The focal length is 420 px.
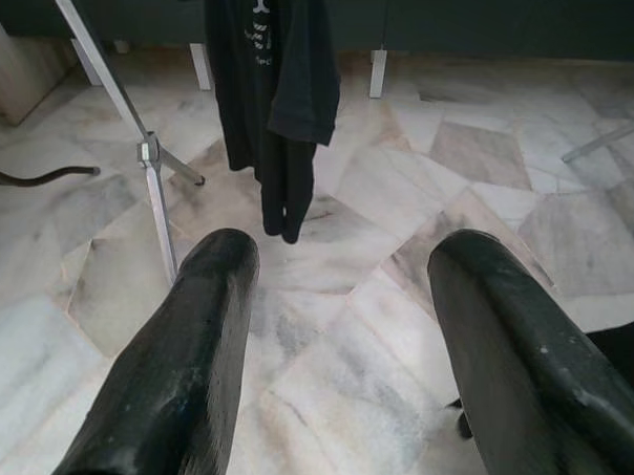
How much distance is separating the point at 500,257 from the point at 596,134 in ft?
4.714

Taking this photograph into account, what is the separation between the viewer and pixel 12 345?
820mm

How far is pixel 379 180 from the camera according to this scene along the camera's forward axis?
3.637 ft

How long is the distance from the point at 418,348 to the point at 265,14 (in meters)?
0.642

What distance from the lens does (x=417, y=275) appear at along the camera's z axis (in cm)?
92.8

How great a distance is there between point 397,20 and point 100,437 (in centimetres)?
119.8

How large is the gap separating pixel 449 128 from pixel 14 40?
1312mm

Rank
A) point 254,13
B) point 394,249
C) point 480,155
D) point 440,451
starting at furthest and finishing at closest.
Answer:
point 480,155 > point 394,249 > point 440,451 > point 254,13

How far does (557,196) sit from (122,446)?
3.981 feet

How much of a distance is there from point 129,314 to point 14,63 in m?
0.918

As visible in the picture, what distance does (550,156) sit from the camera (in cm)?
117.4

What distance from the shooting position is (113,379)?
0.245ft

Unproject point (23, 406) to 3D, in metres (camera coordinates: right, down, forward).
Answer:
(-0.534, 0.307, 0.747)

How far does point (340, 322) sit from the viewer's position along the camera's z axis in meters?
0.856

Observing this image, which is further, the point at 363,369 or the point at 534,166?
the point at 534,166

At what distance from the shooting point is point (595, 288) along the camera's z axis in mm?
912

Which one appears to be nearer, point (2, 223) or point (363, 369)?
point (363, 369)

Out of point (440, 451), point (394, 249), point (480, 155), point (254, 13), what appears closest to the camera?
point (254, 13)

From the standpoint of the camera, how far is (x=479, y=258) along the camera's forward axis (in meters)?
0.084

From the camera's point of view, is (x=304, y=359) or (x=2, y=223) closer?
(x=304, y=359)

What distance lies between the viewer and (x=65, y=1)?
516 mm

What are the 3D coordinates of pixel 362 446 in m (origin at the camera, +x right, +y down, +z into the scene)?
(0.078, 0.356, 0.709)

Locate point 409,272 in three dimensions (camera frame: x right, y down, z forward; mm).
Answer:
(206, 78, 933)
